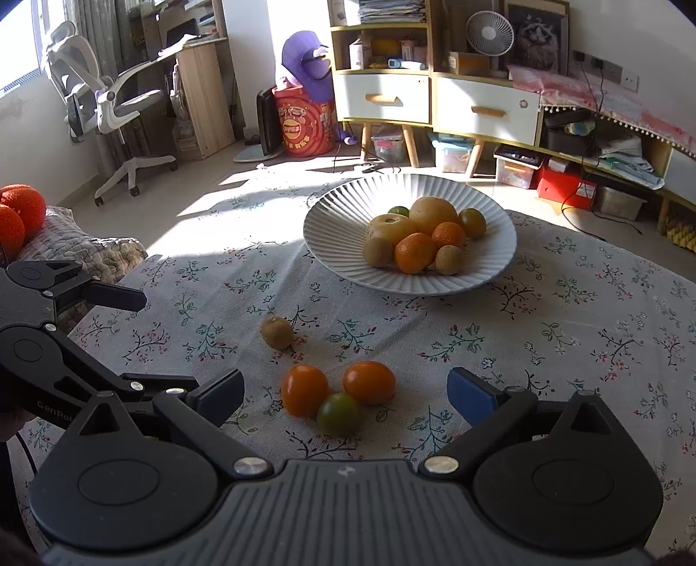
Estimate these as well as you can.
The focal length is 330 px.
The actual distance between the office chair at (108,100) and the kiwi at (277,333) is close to 63.6 inches.
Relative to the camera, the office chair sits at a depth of 39.7 inches.
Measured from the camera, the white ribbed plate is 12.7 inches away.
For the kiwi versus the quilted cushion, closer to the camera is the kiwi.
